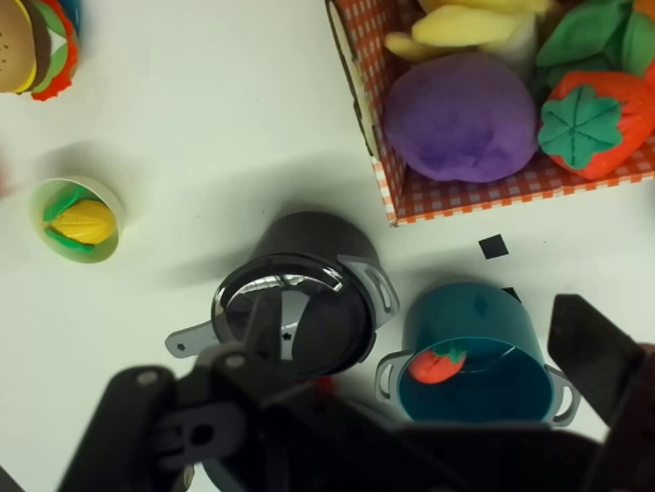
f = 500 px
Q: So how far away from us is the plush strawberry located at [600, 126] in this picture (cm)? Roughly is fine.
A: 24
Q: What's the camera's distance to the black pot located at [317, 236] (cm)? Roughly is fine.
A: 36
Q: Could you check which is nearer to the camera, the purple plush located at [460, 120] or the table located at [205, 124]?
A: purple plush
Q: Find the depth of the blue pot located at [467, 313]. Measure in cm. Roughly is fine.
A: 38
